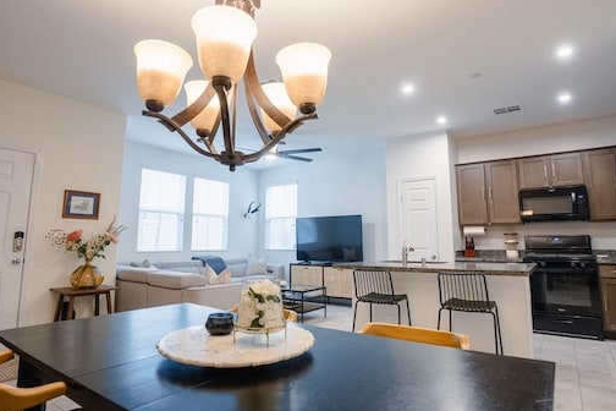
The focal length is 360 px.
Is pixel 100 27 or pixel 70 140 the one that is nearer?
pixel 100 27

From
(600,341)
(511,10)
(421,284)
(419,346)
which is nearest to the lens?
(419,346)

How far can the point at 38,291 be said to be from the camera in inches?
158

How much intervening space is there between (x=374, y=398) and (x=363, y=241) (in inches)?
249

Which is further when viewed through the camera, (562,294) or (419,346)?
(562,294)

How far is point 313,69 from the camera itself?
5.48 feet

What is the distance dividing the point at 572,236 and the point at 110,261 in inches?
246

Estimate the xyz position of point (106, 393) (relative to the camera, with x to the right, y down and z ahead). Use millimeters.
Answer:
(-581, 540, 1077)

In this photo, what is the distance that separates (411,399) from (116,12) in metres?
3.08

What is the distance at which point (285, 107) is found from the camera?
2148mm

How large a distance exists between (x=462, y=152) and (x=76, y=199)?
222 inches

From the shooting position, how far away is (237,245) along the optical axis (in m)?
8.51

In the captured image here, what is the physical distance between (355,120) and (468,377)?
431 centimetres

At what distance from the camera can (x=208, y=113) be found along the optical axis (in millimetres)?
2096

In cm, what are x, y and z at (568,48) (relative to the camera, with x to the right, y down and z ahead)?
(232, -140, 318)

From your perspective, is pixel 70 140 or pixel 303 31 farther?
pixel 70 140

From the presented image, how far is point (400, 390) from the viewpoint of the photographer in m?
1.10

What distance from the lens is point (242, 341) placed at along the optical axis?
57.7 inches

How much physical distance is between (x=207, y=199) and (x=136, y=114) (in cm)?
328

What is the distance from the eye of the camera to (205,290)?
428 cm

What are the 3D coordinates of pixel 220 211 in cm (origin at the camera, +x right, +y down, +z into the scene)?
(-198, 11, 827)

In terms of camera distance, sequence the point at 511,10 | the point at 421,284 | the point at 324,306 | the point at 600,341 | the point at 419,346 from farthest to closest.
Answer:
the point at 324,306
the point at 600,341
the point at 421,284
the point at 511,10
the point at 419,346

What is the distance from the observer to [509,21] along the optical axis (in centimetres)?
277
